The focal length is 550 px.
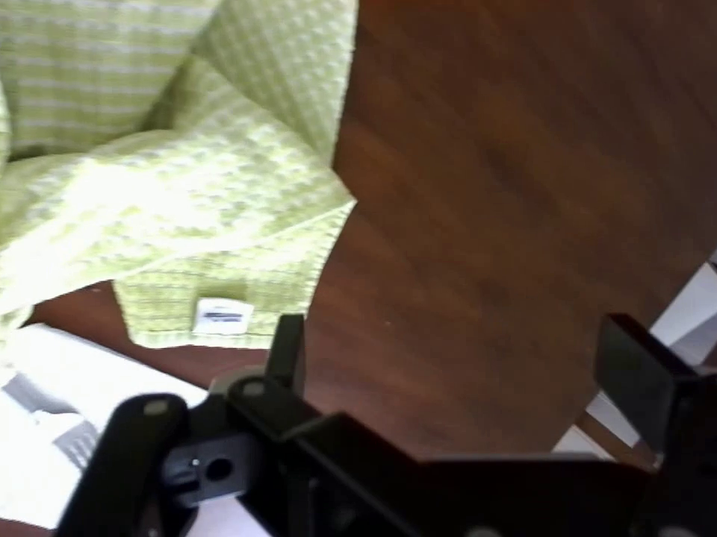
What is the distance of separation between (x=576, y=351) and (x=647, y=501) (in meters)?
0.49

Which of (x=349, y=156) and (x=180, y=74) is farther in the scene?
(x=349, y=156)

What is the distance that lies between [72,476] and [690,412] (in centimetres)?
39.5

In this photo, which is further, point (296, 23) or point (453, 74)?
point (453, 74)

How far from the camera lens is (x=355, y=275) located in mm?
402

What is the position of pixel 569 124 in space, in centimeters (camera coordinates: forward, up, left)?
(42.4, 11.1, -16.2)

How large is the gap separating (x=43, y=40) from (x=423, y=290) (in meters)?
0.29

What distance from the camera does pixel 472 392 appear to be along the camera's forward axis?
0.49 metres

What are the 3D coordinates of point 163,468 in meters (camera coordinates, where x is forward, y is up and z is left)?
(0.095, -0.035, 0.034)

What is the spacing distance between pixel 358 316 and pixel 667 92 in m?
0.31

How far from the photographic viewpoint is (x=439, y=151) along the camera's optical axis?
0.39m

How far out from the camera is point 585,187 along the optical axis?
45.4 centimetres

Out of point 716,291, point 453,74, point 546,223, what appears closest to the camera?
point 453,74

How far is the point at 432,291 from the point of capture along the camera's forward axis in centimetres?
43.5

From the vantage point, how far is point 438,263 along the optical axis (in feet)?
1.40

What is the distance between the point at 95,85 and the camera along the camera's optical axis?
273 millimetres

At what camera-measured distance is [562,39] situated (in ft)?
1.29

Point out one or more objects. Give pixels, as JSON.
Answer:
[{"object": "green towel", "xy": [181, 186]}]
